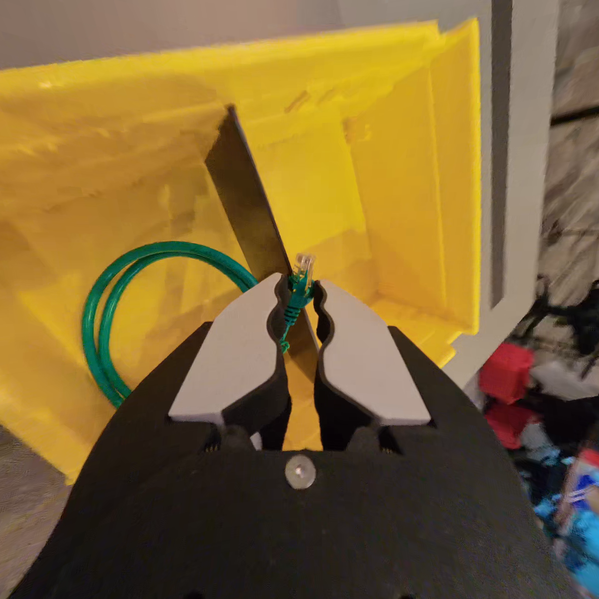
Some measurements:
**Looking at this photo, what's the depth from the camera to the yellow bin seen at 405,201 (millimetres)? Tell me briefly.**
Depth: 219 mm.

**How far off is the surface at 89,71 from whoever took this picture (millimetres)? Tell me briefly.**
Roughly 71 mm from the viewpoint.

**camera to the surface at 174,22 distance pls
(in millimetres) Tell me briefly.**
The surface at 174,22 sits about 150 mm away.

